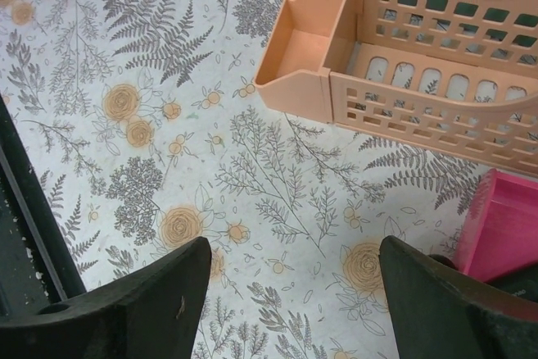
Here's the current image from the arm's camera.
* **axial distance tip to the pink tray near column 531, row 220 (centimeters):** 8.4
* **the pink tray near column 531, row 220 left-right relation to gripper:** right
